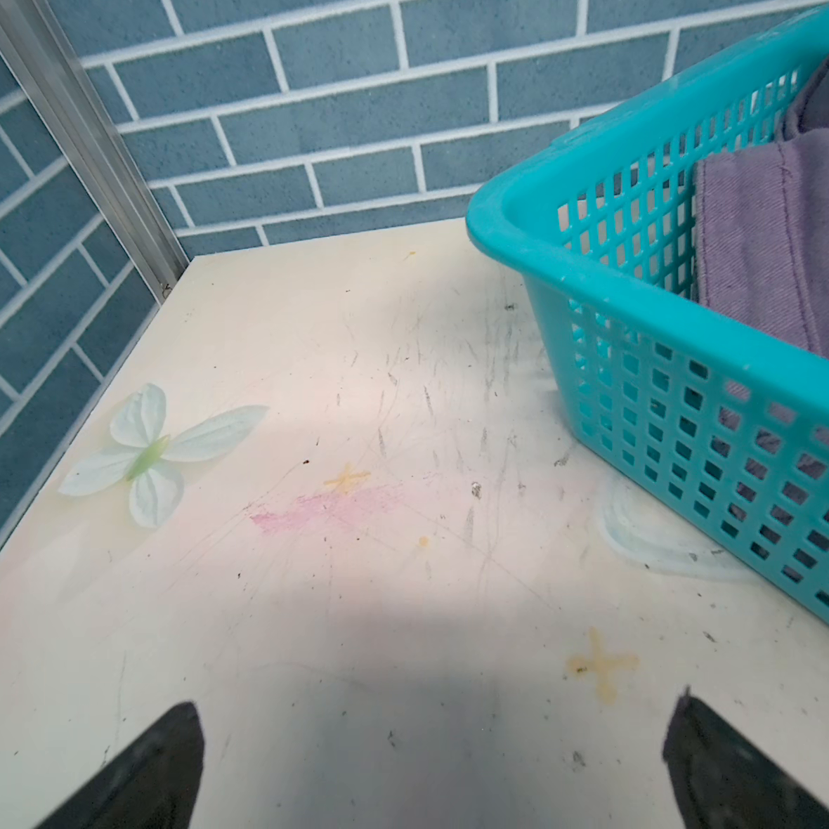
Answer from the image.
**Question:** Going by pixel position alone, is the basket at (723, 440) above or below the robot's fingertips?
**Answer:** Above.

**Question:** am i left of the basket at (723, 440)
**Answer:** Yes.

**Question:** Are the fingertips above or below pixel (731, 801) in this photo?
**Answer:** Above.

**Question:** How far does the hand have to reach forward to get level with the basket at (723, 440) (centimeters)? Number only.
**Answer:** 6.5

